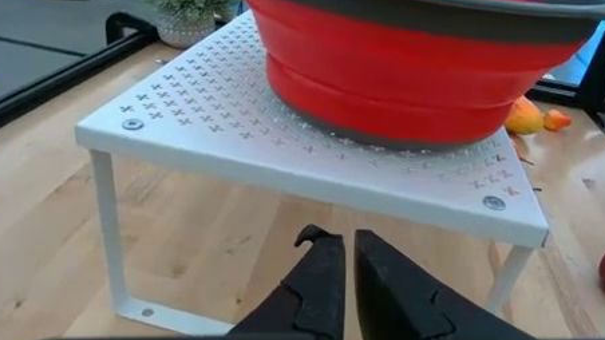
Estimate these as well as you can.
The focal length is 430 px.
Along the viewing direction, how far away is the surface at column 162, row 0 (centimeters)? Answer: 64.3
Would you say the surface at column 325, row 94 lies more than 9 cm from where the camera is? Yes or no? Answer: yes
Camera-to-surface at column 396, row 20 range (centimeters)? Answer: 15.2
